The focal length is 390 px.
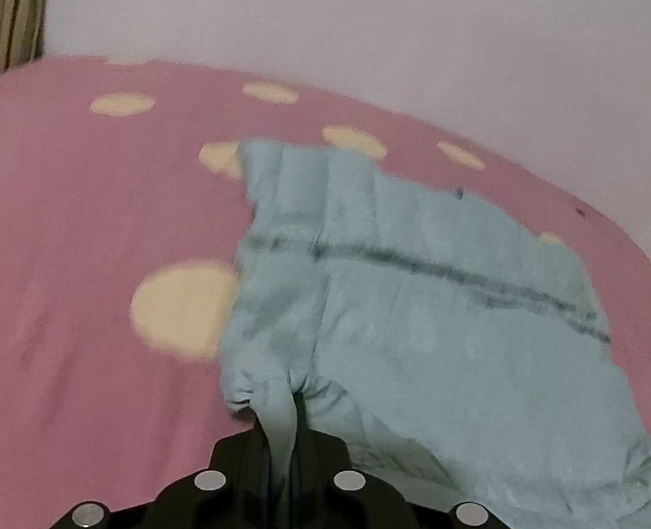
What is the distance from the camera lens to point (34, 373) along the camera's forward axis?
0.584 feet

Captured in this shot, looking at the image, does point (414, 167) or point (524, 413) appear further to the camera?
point (414, 167)

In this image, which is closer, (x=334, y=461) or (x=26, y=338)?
(x=334, y=461)

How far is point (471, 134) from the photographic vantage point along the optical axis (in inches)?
34.40

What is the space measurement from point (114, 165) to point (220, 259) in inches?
7.68

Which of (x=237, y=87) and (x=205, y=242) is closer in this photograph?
(x=205, y=242)

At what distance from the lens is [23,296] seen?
219 mm

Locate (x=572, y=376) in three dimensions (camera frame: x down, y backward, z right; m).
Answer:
(0.094, -0.302, 0.234)

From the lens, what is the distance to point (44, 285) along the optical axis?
0.770 ft

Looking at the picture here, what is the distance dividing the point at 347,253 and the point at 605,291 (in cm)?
52.0

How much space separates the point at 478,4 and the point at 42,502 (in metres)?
1.018

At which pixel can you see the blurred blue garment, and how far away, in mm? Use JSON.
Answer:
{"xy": [438, 306], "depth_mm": 305}

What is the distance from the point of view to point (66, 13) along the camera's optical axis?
0.683 m

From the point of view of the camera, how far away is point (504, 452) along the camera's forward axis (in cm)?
21.6

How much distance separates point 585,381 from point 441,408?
0.638ft

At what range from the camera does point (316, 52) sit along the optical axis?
78.7 centimetres

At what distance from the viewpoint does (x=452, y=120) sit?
85.9 cm

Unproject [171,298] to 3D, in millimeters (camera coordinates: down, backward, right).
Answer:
(23, -265, -110)
